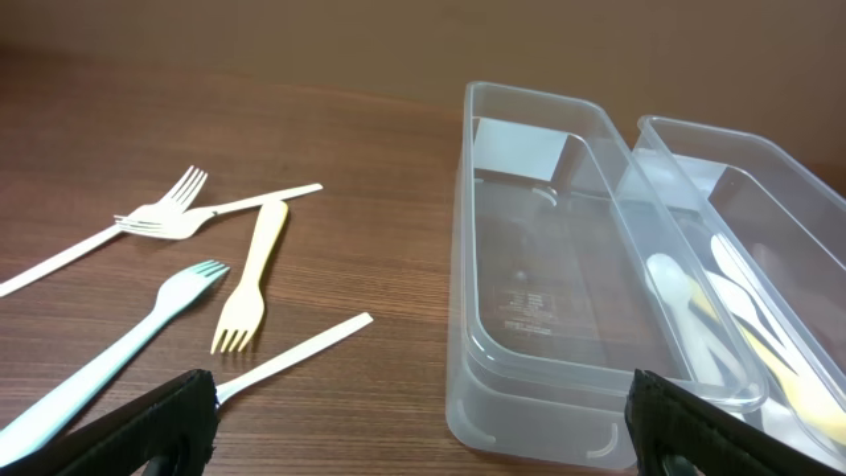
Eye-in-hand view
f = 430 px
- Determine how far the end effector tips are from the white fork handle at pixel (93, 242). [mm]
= 326
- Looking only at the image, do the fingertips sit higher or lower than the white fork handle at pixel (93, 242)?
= lower
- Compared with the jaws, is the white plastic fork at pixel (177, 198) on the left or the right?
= left
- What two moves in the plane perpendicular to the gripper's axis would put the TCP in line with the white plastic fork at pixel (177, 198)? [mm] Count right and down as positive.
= -206, 55
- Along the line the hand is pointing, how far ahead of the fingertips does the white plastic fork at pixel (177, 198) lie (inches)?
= 10.4
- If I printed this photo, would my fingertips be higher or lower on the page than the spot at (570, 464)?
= higher
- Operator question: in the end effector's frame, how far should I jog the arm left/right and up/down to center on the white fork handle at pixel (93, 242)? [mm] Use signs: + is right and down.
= -242, 67
